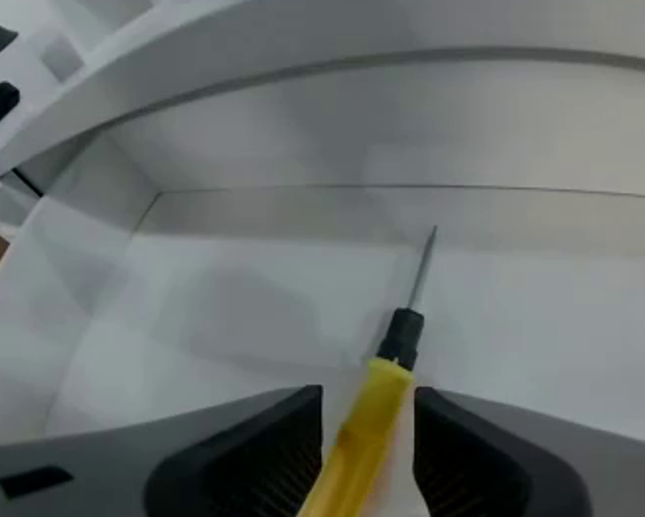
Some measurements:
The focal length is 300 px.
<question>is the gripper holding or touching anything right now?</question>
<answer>it looks like it has a yellow and black screwdriver between its fingers.</answer>
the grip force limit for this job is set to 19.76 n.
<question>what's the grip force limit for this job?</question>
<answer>19.76 n</answer>
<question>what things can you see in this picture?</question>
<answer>i can see a screwdriver with a yellow and black handle, two black gripper fingers, a white drawer-like compartment and a few dark bits at the left edge.</answer>
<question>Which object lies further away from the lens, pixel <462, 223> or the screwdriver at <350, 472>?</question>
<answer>Of pixel <462, 223> and the screwdriver at <350, 472>, the more remote from the camera is pixel <462, 223>.</answer>
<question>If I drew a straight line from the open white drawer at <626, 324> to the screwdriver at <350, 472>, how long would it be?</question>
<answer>A straight line from the open white drawer at <626, 324> to the screwdriver at <350, 472> would be 13.8 cm long.</answer>
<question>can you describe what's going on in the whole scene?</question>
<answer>a gripper with two black fingers is over what looks like an open white drawer, with a yellow-handled screwdriver between the fingers. the screwdriver's metal tip points away from the camera, and the white space around it looks otherwise empty. there are some dark bits at the upper left edge.</answer>
